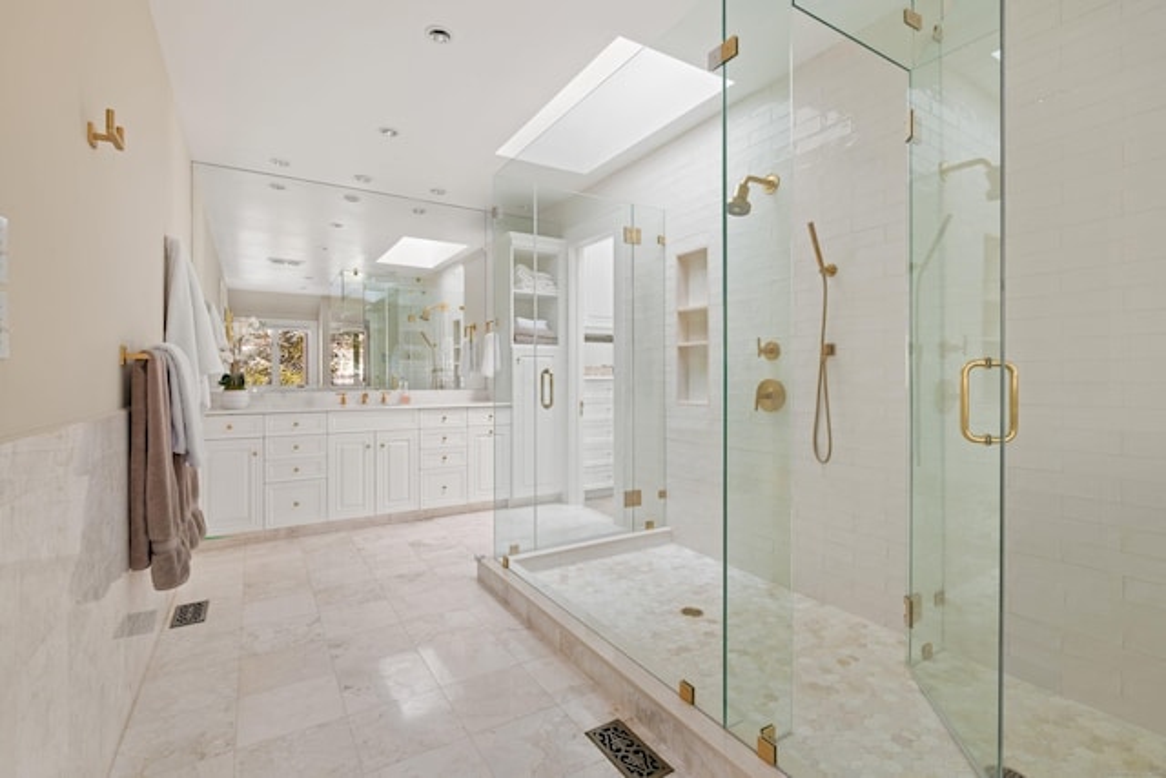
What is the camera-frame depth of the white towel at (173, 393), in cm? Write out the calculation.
Edges: (160, 345), (185, 455)
Real size across the view ≈ 41.4 cm
Size in pixels = √((185 - 160)² + (455 - 345)²) = 113 px
Focal length ≈ 560 px
Depth = focal length × real size / size in pixels = 560 × 41.4 / 113 = 205.2 cm
